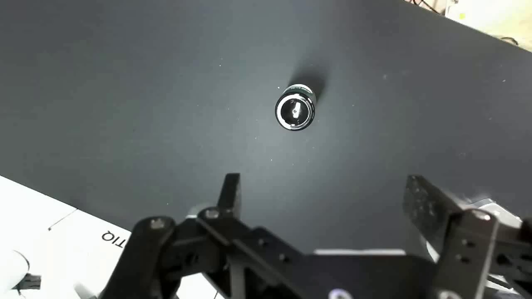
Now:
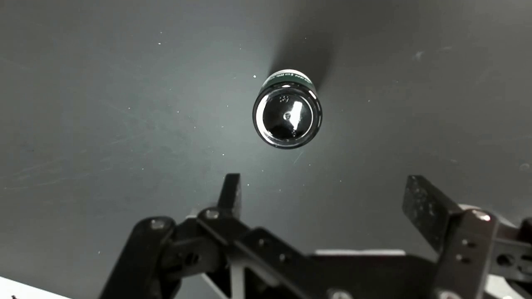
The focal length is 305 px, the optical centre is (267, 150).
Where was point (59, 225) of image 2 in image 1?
[142, 184]
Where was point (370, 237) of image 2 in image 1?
[356, 204]
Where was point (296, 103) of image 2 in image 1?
[299, 104]
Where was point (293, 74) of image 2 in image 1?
[300, 88]
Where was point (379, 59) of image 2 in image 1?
[359, 79]
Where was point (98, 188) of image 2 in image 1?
[171, 159]
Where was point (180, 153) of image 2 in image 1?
[227, 136]
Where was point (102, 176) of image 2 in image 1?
[174, 150]
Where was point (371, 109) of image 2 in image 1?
[355, 111]
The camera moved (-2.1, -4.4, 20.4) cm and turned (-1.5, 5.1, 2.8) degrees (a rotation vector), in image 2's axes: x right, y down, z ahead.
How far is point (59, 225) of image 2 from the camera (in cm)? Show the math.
Same point in image 1: (142, 184)
Lens distortion: small
Without the rotation = (142, 184) rotated by (1.5, -5.1, -2.8) degrees = (111, 184)
Disparity in x = 111 − 59 = 52 px
Pixels from centre = 111 − 267 = -156 px
Depth = (focal length × move right − pixels from centre × move ahead) ÷ disparity = (305 × (-2.1) − (-156) × 20.4) ÷ 52 = (-640.5 − (-3182.4)) ÷ 52 = 2541.9 ÷ 52 = 48.9 cm
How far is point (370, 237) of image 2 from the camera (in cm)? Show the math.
Same point in image 1: (356, 204)
Lens distortion: small
Without the rotation = (356, 204) rotated by (1.5, -5.1, -2.8) degrees = (329, 191)
Disparity in y = 191 − 237 = -46 px
Pixels from centre = 191 − 150 = 41 px
Depth = (focal length × move down − pixels from centre × move ahead) ÷ disparity = (305 × (-4.4) − 41 × 20.4) ÷ (-46) = (-1342 − 836.4) ÷ (-46) = -2178.4 ÷ (-46) = 47.4 cm
